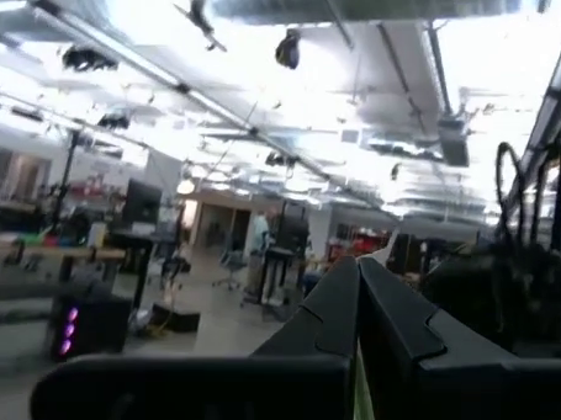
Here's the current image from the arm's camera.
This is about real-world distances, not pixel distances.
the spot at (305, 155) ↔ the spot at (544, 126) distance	3.11 m
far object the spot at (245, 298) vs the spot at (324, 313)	The spot at (245, 298)
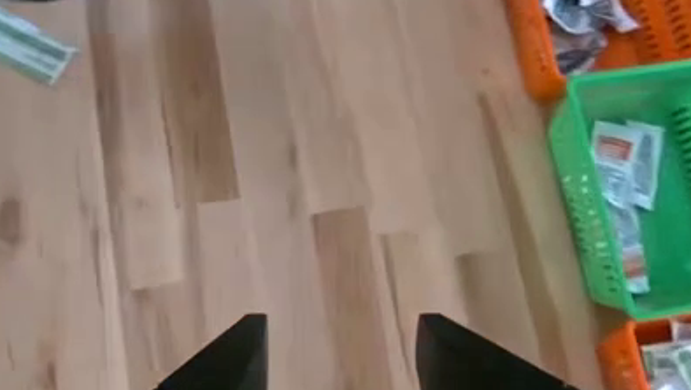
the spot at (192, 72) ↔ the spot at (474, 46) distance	0.20 m
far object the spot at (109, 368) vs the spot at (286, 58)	The spot at (286, 58)
